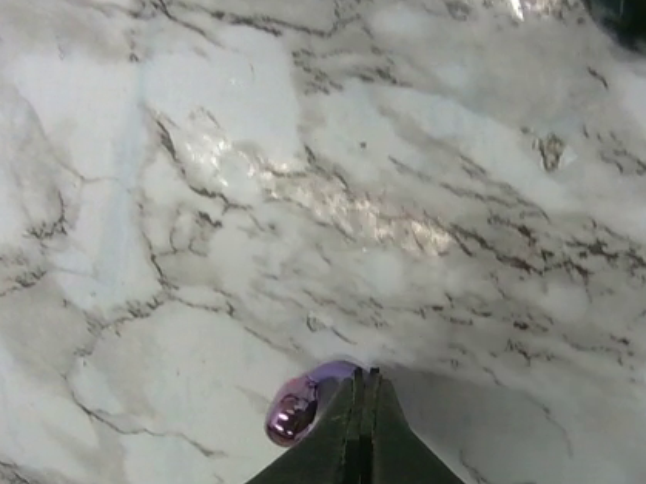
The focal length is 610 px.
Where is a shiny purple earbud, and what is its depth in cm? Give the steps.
Pixel: (298, 404)
Endpoints: (271, 440), (333, 361)
Apparent size = √((333 - 271)² + (440 - 361)²) = 100 px
True size ≈ 2.7 cm
Depth = focal length × true size / apparent size = 610 × 2.7 / 100 = 16.5 cm
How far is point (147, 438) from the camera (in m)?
0.188
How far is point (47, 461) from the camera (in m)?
0.209
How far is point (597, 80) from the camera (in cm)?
11.3
